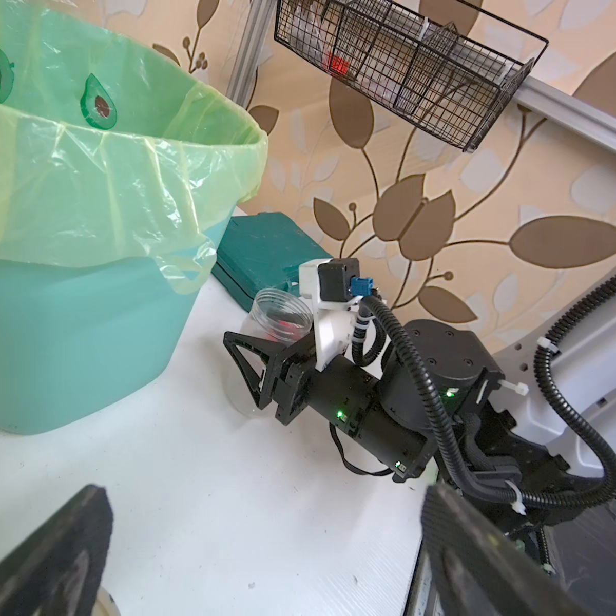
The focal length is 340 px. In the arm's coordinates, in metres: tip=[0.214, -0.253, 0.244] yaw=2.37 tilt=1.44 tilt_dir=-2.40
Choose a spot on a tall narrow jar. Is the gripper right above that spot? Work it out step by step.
Tall narrow jar: at (276, 320)
Spot straight below the gripper: below the picture
Error right in the picture ≈ 0.056 m
Error up in the picture ≈ 0.240 m
Picture right, in the arm's axes = (cos(yaw), sin(yaw)) = (cos(2.37), sin(2.37)) = (-0.717, 0.697)
Picture up, in the arm's axes = (-sin(yaw), cos(yaw)) = (-0.697, -0.717)
Move = error right × picture right + error up × picture up = 0.056 × (-0.717, 0.697) + 0.240 × (-0.697, -0.717) = (-0.207, -0.133) m
Goal = tip + move = (0.214, -0.253) + (-0.207, -0.133) = (0.007, -0.386) m
Length of the move = √((-0.207)² + (-0.133)²) = 0.246 m
Lined up (within 0.02 m)? 0.246 ≥ 0.02, so no
